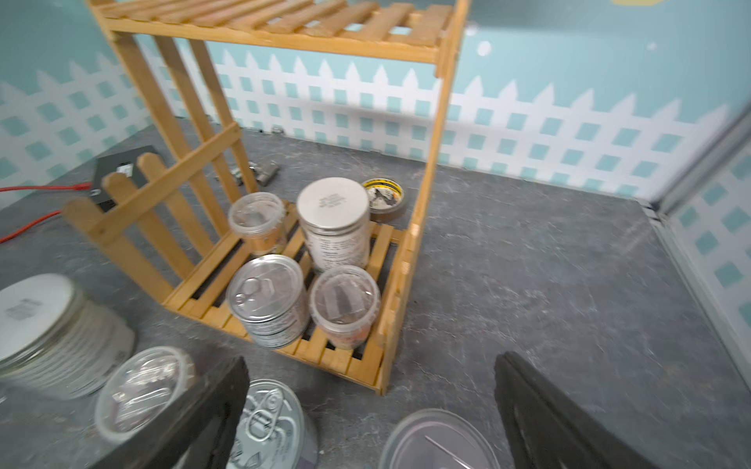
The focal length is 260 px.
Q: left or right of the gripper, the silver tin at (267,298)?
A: left
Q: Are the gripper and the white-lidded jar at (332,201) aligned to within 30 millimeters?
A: no
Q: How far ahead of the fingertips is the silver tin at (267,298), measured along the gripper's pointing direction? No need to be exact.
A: approximately 15 centimeters
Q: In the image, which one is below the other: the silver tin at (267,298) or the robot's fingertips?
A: the robot's fingertips
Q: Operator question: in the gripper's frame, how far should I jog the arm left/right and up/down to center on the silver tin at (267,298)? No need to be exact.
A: 11 centimeters to the left, 9 centimeters down
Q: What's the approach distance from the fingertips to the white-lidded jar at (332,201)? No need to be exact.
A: approximately 23 centimeters
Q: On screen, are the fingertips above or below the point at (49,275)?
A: below
